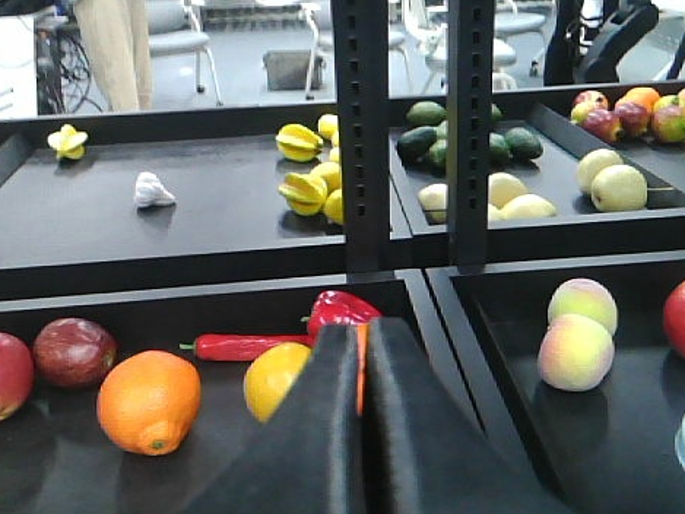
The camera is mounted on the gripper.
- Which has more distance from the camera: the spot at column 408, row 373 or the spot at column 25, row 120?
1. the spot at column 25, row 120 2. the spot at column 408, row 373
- 1
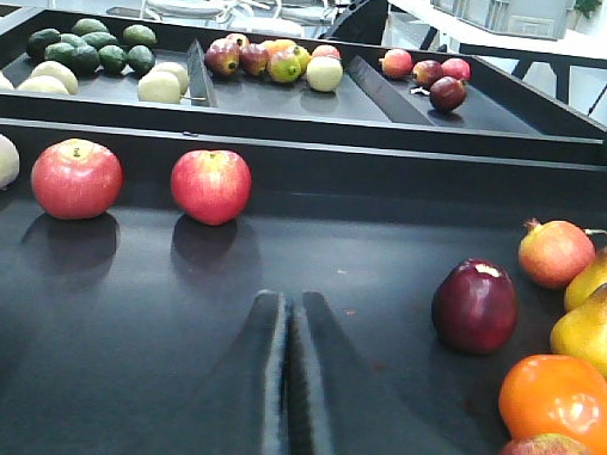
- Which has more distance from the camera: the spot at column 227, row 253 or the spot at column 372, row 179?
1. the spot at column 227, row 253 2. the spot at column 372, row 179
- 2
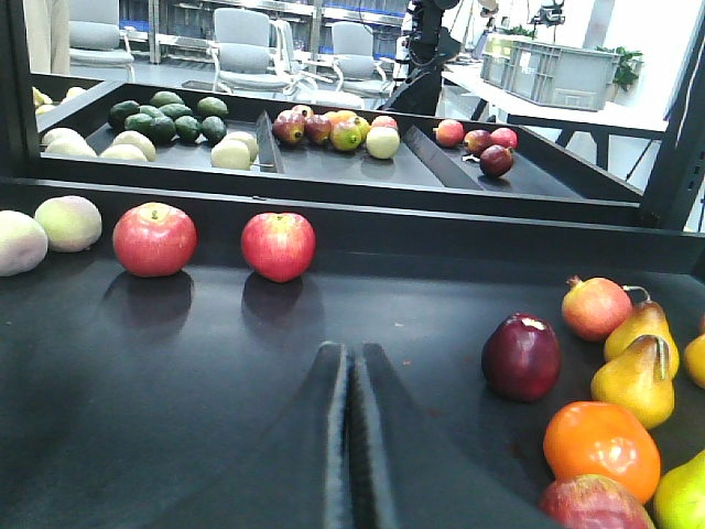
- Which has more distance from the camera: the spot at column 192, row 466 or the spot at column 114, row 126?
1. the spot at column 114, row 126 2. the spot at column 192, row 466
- 1
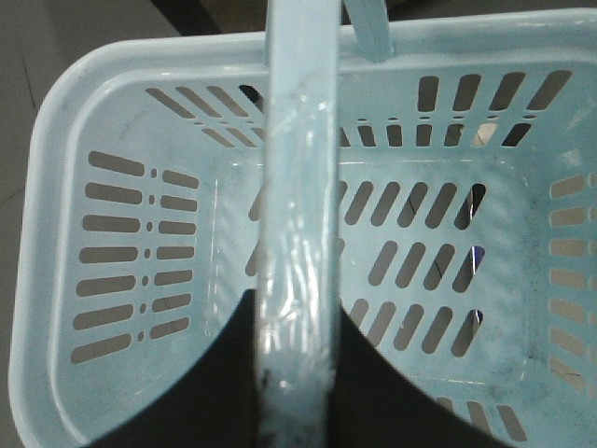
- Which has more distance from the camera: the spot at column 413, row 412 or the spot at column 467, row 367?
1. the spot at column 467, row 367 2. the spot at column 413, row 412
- 1
